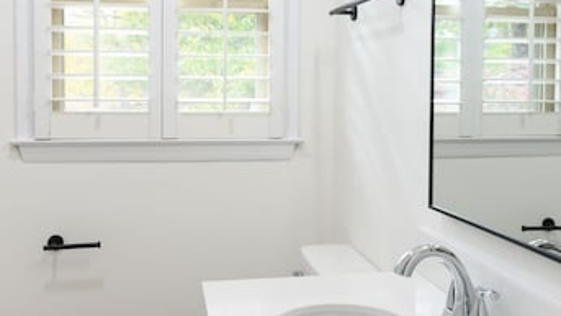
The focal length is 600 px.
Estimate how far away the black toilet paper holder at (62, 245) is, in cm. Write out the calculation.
Endpoints: (44, 244), (101, 244)
Actual size ≈ 20.2 cm
Apparent size = 101 − 44 = 57 px
Depth = focal length × actual size ÷ apparent size = 600 × 20.2 ÷ 57 = 212.6 cm
